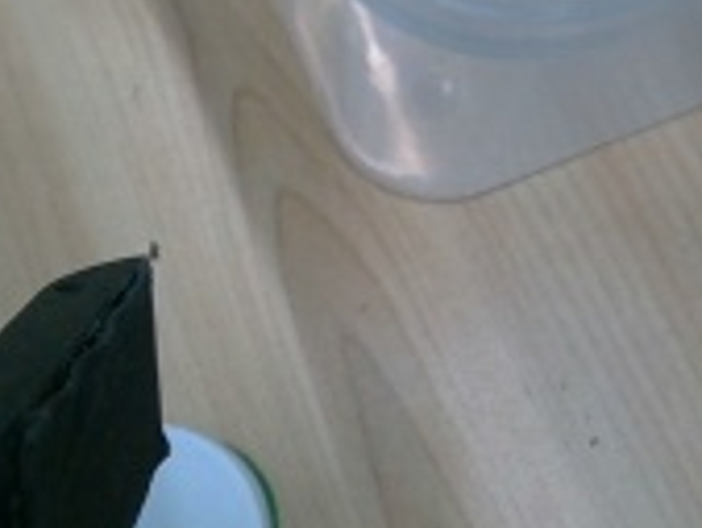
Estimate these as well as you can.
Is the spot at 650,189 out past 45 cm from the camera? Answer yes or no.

No

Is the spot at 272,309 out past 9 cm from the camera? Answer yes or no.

Yes

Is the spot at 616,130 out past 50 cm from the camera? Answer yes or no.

No

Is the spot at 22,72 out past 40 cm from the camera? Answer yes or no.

No

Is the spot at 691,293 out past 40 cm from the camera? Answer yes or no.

No

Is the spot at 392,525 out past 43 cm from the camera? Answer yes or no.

No

